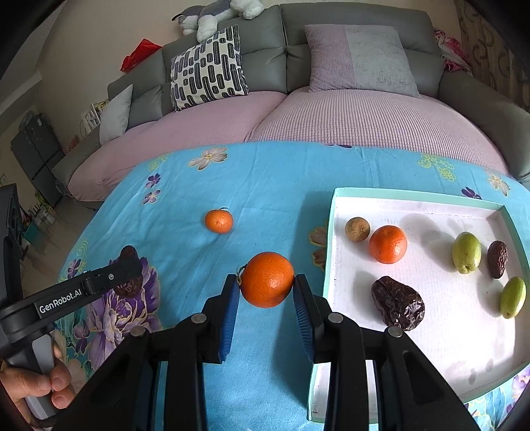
> Seen from the wrist camera, is moving the orange at (265, 280) toward the round brown fruit at (357, 228) a move to the right or to the left?
right
> Does the orange at (265, 280) measure over 2 in across? Return a boolean.
false
> From the camera's point of view, does the round brown fruit at (357, 228) need to move closer or farther to get to the orange at (265, 280)?
closer
